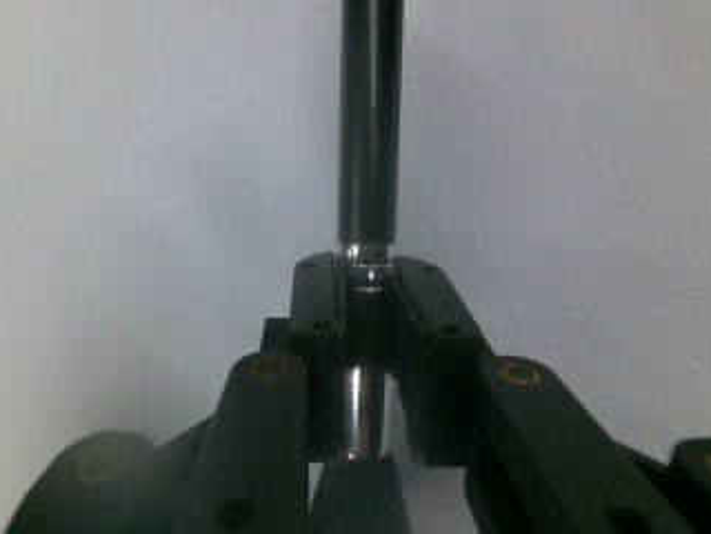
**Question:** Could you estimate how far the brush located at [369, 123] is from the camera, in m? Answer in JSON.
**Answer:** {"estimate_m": 0.079}

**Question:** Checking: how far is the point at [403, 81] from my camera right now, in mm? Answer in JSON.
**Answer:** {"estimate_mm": 133}

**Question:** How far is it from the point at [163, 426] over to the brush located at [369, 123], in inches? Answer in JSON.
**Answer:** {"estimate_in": 4.6}

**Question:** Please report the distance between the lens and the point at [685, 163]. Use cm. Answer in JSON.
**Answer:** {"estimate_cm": 12.4}

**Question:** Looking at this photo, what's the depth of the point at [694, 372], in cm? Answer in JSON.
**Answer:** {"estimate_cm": 12.5}

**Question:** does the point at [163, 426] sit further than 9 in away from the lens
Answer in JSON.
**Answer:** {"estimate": false}

